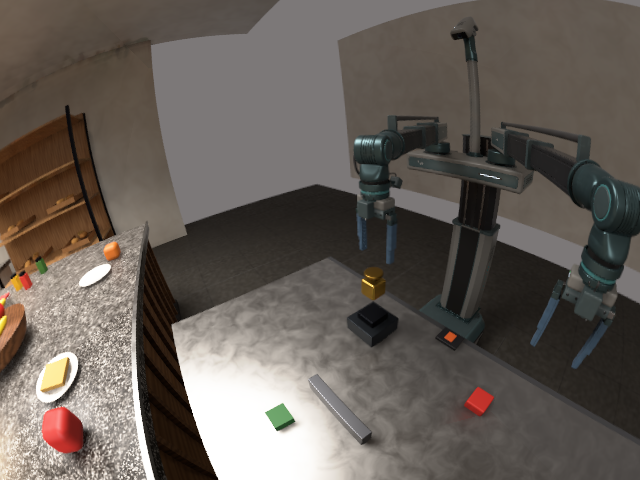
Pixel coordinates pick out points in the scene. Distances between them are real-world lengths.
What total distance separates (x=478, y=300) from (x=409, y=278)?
98.1 cm

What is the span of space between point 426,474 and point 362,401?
0.855ft

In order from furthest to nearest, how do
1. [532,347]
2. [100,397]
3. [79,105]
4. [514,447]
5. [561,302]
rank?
[79,105] → [561,302] → [532,347] → [100,397] → [514,447]

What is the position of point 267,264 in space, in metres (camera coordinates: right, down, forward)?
(-0.611, 0.285, 2.898)

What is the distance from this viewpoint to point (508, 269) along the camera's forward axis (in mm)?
2205

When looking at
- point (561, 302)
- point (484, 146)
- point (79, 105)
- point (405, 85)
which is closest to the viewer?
point (484, 146)

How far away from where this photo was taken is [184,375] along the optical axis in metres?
0.653

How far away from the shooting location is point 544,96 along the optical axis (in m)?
2.073

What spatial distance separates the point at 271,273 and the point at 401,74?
13.873 feet

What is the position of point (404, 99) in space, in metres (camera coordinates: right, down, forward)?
(1.604, -2.666, 4.121)

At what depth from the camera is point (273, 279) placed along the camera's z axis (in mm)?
2610

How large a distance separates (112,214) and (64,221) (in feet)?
2.979

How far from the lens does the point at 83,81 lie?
211.5 cm

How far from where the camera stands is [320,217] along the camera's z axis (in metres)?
4.034

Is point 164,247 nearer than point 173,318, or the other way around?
point 173,318

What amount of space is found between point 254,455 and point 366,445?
10.46 inches

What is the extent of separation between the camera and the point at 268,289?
104.9cm

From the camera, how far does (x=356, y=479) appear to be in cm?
36.9

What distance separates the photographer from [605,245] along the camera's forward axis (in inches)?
6.12

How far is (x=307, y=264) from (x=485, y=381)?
2368mm

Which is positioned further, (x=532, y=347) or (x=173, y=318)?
(x=173, y=318)

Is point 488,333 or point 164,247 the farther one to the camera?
point 164,247

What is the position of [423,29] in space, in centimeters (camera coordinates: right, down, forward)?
(179.9, -365.8, 307.1)
